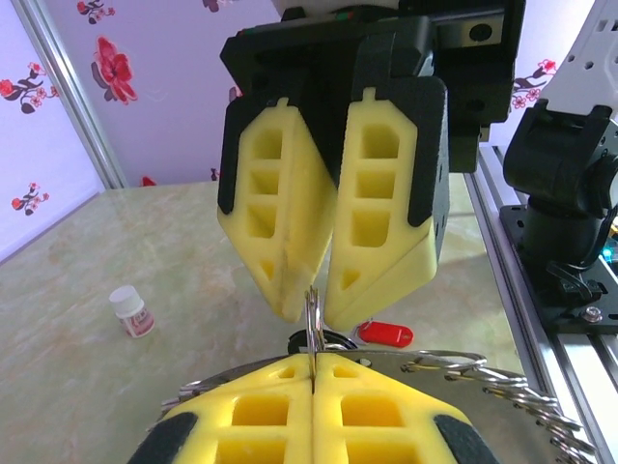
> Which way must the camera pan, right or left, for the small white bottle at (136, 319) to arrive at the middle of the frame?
left
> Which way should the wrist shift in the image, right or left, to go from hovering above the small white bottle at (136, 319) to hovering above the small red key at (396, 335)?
right
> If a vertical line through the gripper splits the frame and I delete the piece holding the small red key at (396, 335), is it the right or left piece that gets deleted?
right
